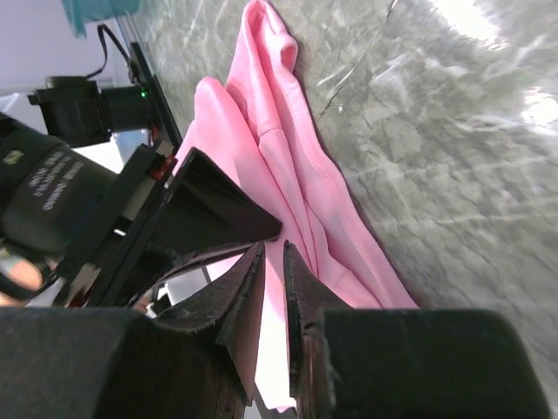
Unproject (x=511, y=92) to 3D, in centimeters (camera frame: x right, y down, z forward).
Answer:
(7.5, -3.8, 11.2)

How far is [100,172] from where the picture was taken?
0.173 meters

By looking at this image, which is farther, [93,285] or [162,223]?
[162,223]

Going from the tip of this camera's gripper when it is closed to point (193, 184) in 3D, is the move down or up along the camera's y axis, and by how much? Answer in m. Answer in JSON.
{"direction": "up", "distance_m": 0.032}

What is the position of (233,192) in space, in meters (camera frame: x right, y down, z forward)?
(-0.032, -0.009, 0.212)

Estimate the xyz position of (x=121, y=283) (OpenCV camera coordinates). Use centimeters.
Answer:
(-7.1, 3.2, 14.7)

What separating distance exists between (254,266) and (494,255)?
9.3 centimetres

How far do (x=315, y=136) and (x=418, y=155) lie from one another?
0.070m

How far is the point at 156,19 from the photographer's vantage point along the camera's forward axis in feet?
1.353

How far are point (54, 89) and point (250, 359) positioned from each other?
443 mm

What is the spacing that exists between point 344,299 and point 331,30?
5.81 inches

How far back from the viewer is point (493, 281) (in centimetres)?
13.4

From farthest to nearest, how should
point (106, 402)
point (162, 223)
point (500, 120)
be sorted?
point (162, 223) → point (500, 120) → point (106, 402)

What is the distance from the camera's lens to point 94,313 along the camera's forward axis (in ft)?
0.113

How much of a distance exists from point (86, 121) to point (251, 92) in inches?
12.07

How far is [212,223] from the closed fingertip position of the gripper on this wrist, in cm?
5.9

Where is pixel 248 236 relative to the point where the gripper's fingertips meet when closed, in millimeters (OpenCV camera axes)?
(-17, -1, 58)

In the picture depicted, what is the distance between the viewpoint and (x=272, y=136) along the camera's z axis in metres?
0.217

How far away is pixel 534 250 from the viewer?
0.119m

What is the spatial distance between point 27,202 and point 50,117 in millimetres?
322

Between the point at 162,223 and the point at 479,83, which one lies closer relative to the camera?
the point at 479,83

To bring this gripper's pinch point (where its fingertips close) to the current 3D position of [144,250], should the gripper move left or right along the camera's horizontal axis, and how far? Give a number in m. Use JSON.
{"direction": "left", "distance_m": 0.061}

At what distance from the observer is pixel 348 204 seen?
0.191m

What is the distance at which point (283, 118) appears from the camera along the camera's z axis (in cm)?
22.2

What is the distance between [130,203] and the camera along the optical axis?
0.167 m

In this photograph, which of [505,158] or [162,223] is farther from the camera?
[162,223]

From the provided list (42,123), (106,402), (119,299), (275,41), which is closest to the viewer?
(106,402)
